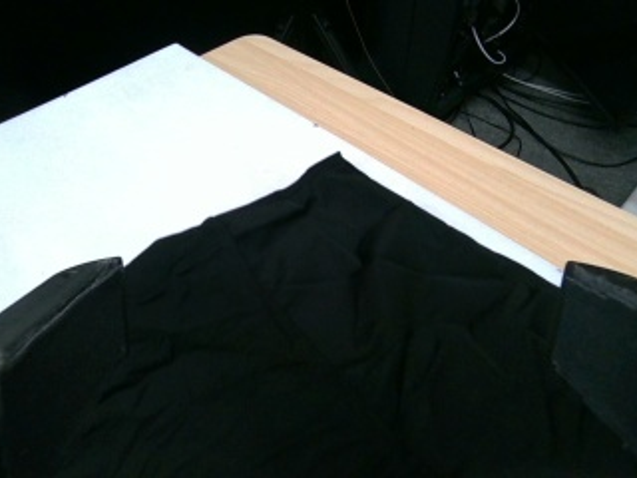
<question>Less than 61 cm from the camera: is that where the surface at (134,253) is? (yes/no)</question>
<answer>yes</answer>
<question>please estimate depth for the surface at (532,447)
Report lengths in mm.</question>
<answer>about 193 mm</answer>
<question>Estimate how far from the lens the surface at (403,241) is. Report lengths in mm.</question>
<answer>about 262 mm</answer>
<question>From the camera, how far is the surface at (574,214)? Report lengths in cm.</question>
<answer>about 31.3 cm</answer>
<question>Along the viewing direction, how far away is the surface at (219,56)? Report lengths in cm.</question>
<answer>about 45.8 cm</answer>
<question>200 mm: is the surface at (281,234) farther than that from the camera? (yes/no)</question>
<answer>yes</answer>
